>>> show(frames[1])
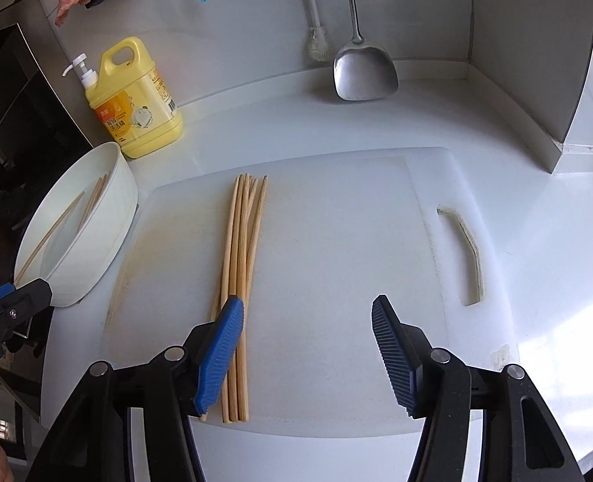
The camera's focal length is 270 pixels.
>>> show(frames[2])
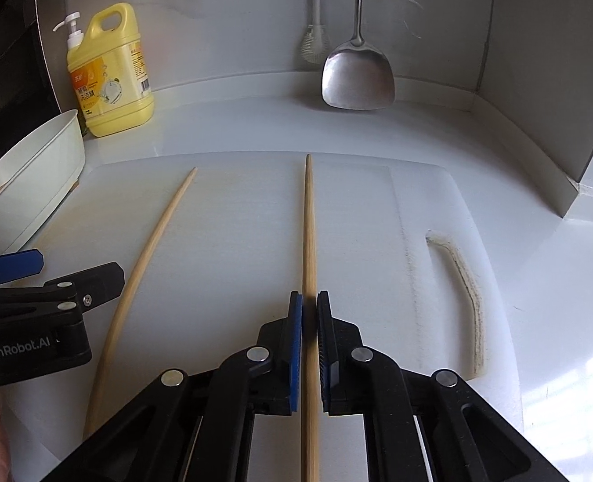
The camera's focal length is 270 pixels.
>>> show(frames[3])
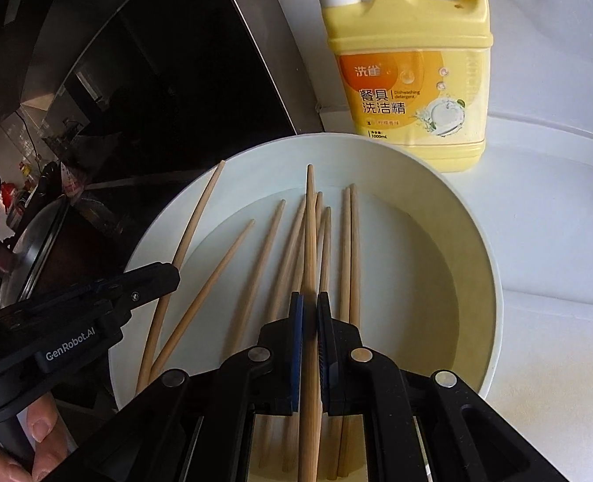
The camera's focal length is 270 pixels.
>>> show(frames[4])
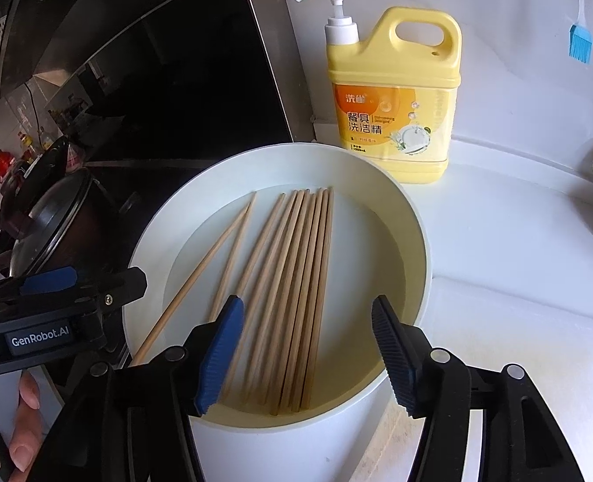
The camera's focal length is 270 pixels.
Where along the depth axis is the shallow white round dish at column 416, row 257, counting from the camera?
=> 20.5 centimeters
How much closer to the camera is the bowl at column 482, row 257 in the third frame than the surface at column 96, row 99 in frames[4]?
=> 29.1 centimeters
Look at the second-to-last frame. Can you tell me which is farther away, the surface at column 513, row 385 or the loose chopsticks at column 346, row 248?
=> the loose chopsticks at column 346, row 248
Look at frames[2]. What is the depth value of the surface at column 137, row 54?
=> 28.3 centimeters
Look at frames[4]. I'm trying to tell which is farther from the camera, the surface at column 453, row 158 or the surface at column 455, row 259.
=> the surface at column 453, row 158
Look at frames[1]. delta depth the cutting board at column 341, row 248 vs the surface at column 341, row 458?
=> 8.7 centimeters
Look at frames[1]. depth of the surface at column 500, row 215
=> 21.2 centimeters
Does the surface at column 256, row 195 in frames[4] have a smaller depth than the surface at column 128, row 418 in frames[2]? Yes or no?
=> no
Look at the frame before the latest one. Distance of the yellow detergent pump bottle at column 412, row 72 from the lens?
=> 16.6 centimeters
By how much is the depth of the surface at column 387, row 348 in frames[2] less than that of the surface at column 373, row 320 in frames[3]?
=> 6.2 centimeters
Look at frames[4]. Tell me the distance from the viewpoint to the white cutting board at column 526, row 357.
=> 16.4 centimeters
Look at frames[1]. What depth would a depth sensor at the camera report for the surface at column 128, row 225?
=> 31.7 centimeters
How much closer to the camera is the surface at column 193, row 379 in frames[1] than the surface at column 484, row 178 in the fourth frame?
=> 23.5 centimeters
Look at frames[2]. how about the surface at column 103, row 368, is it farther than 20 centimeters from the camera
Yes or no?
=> no
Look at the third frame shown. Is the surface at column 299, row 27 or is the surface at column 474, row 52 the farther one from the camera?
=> the surface at column 299, row 27
